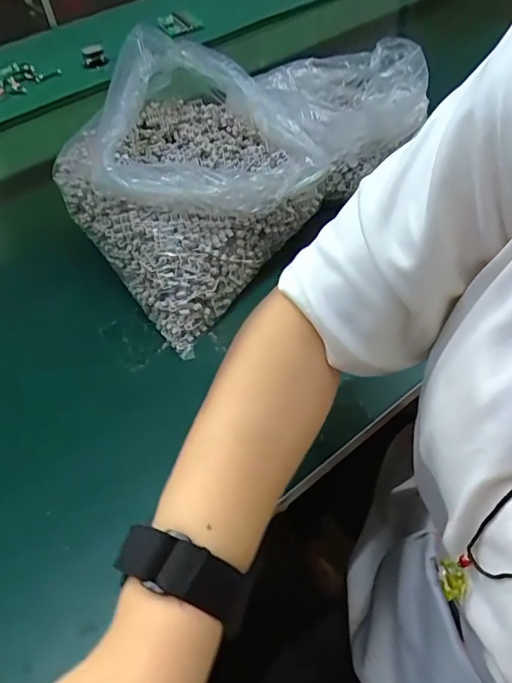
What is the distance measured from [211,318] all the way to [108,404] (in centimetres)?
13.0

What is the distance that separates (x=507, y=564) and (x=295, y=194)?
39.2 cm

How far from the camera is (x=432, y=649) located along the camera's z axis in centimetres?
36.8

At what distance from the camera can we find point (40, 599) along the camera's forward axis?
0.351 m

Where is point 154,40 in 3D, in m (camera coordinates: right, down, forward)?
(-0.115, -0.338, 0.545)

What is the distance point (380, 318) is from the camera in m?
0.264

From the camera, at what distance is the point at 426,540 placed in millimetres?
401

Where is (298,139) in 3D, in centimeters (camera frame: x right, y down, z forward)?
(4.6, -21.7, 52.2)

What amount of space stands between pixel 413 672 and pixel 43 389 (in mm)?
394

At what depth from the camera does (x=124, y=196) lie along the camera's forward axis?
0.461 metres

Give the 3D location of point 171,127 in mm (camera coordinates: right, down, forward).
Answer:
(-100, -252, 572)

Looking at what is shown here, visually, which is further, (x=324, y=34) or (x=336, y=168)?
(x=324, y=34)

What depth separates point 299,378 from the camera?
26.8cm

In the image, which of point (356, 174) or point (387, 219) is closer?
point (387, 219)

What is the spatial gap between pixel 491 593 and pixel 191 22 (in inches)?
49.94

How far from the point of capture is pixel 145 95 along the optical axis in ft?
1.752

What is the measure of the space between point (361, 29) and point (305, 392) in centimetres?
124.3

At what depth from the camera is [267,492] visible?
0.249m

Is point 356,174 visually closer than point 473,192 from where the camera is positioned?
No

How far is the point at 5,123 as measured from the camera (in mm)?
853

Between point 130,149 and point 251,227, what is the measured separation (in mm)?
175

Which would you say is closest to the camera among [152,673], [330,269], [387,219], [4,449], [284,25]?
[152,673]

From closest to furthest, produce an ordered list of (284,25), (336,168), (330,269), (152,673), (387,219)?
(152,673) → (387,219) → (330,269) → (336,168) → (284,25)
